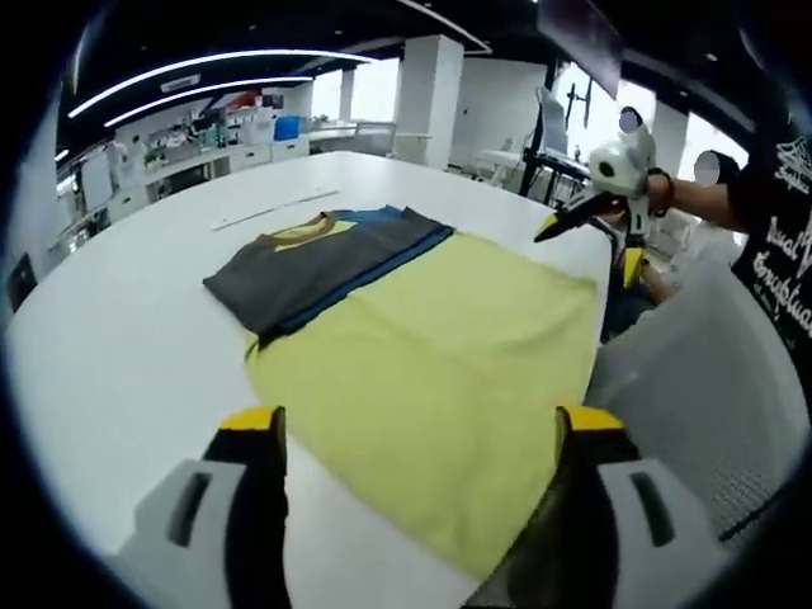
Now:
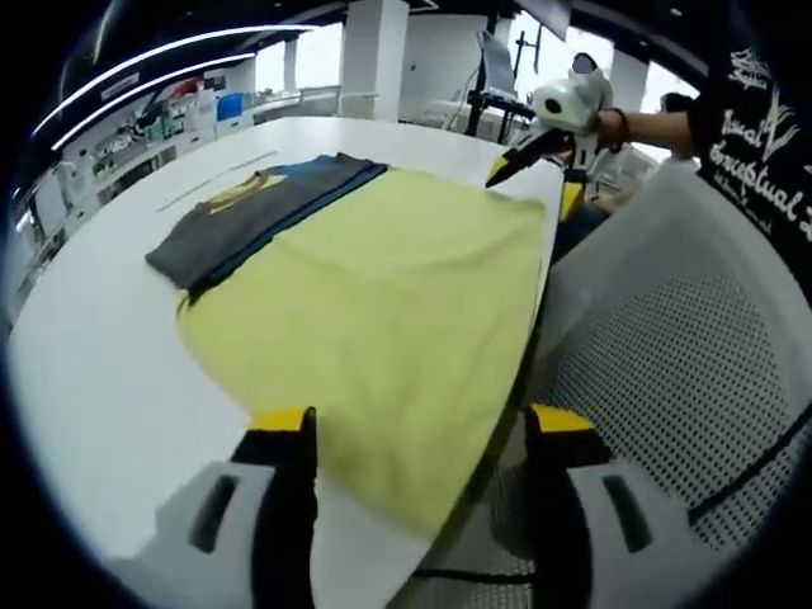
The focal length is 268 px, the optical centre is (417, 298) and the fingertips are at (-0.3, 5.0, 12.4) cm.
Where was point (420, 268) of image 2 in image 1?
[488, 346]
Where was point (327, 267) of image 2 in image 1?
[401, 334]
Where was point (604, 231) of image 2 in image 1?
[651, 322]
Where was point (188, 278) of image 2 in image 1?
[257, 321]
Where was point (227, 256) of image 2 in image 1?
[301, 308]
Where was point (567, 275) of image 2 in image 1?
[615, 357]
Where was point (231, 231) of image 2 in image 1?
[303, 278]
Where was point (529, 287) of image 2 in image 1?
[582, 372]
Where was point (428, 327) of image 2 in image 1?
[494, 408]
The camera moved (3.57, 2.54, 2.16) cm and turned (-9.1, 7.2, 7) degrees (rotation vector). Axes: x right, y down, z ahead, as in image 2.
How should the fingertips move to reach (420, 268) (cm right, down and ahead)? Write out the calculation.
Match in image 1: (488, 346)
Lens distortion: too large to triangulate
Depth ≈ 22.2 cm
Right of the camera = (x - centre x) · depth / focal length = (420 - 417) · 22.2 / 268 = 0.2 cm
Down from the camera = (y - centre y) · depth / focal length = (268 - 298) · 22.2 / 268 = -2.5 cm
From the fingertips = (right, down, depth) - fingertips = (0.2, -2.5, 22.2) - (-0.3, 5.0, 12.4) = (0.5, -7.5, 9.8) cm
Is that point where the fingertips would close? no
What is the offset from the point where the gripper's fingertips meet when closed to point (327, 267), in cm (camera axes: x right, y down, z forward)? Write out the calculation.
Match in image 1: (401, 334)
Lens distortion: too large to triangulate
Depth ≈ 21.3 cm
Right of the camera ≈ -7.5 cm
Down from the camera ≈ -2.6 cm
From the fingertips = (right, down, depth) - fingertips = (-7.5, -2.6, 21.3) - (-0.3, 5.0, 12.4) = (-7.2, -7.6, 8.9) cm
Is that point where the fingertips would close? no
